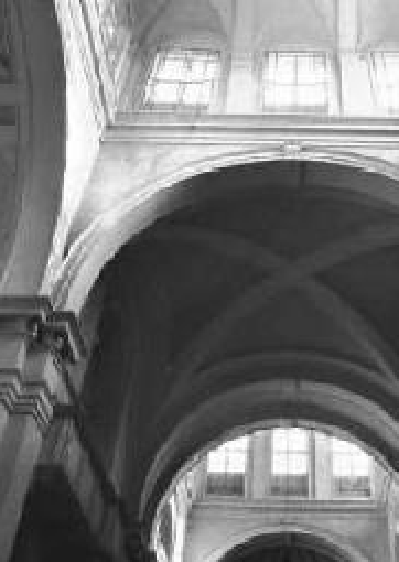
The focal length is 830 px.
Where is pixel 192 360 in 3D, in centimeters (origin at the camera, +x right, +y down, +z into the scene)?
(-11, 171, 1901)

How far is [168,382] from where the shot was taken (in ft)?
62.3

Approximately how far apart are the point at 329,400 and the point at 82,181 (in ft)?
33.0

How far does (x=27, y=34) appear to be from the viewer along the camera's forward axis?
12.1 metres

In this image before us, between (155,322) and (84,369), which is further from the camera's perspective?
(155,322)

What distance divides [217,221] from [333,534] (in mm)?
18101

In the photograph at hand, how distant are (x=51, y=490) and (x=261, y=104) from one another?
7916mm

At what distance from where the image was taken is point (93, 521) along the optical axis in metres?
14.6

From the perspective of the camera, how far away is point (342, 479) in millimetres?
34006

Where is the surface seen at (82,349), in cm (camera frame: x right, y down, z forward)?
(-165, 94, 1253)

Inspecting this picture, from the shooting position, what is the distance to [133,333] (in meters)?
18.3

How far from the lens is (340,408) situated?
21206 millimetres

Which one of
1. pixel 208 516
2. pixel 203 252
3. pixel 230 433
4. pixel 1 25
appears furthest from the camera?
pixel 208 516

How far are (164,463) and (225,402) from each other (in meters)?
2.08

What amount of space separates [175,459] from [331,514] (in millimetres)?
13568

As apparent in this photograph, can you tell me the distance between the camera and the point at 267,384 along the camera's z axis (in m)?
20.8

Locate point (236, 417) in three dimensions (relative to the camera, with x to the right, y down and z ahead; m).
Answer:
(0.99, 3.38, 21.65)

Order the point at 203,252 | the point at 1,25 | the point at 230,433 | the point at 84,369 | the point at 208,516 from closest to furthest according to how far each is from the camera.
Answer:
the point at 1,25, the point at 84,369, the point at 203,252, the point at 230,433, the point at 208,516

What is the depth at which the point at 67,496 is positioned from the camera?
42.2 ft

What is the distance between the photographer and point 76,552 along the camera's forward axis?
14521 mm

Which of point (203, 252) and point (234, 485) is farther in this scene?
point (234, 485)

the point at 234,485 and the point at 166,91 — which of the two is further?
the point at 234,485

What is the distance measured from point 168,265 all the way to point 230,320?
6.29 ft
